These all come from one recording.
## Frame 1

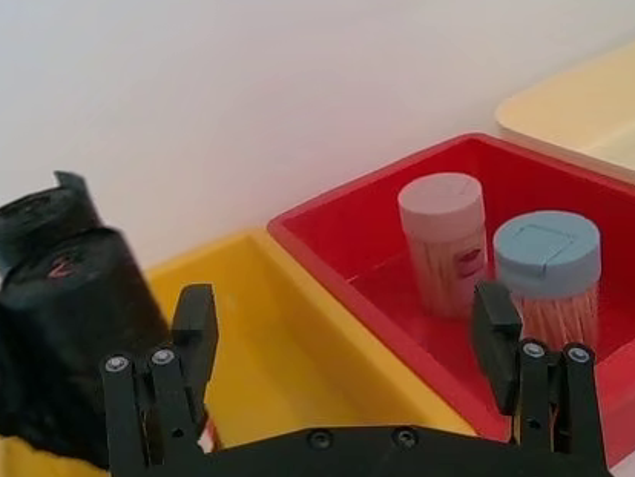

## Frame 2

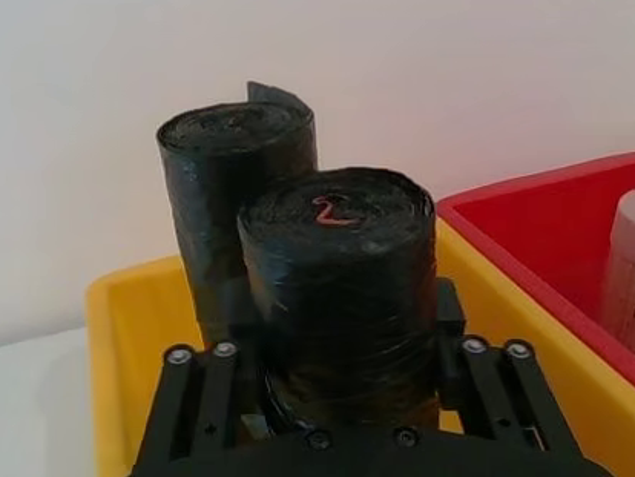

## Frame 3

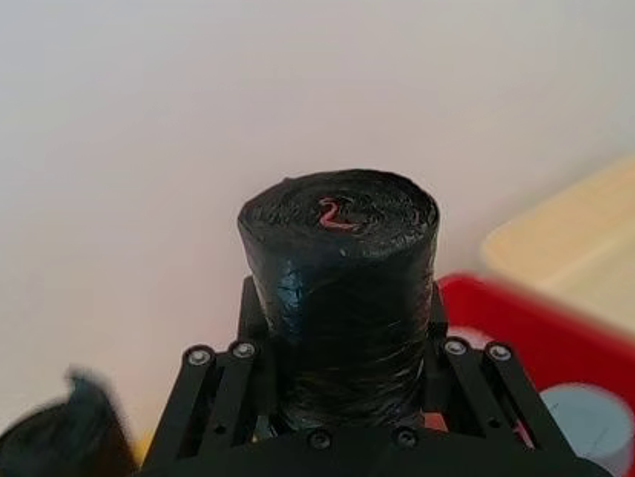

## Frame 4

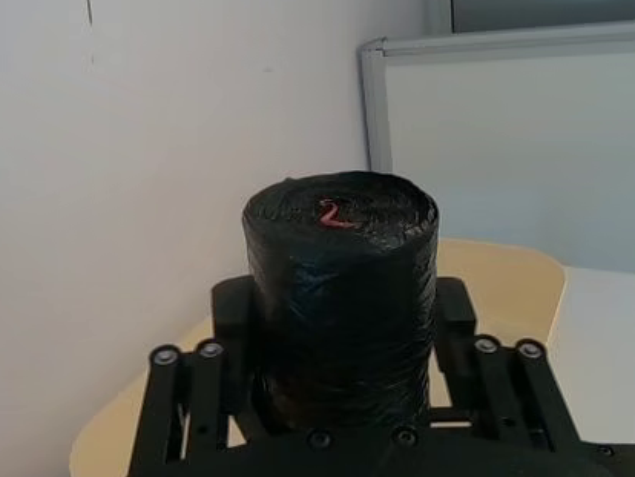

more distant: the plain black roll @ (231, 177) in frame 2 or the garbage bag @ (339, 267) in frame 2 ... plain black roll
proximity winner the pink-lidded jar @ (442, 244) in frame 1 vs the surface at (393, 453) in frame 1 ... surface at (393, 453) in frame 1
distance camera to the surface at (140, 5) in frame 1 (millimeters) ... 384
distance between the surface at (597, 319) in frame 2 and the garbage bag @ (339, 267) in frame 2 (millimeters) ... 272
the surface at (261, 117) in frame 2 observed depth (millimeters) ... 206
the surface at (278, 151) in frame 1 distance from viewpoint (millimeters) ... 459
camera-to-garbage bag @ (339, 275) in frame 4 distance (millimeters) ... 137
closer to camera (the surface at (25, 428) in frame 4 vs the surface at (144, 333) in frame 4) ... surface at (25, 428) in frame 4
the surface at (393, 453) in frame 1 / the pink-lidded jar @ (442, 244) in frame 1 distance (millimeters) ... 265
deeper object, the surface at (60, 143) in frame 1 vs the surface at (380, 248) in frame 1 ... surface at (380, 248) in frame 1
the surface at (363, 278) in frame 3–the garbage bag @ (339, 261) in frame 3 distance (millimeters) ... 7
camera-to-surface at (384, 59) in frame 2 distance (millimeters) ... 356
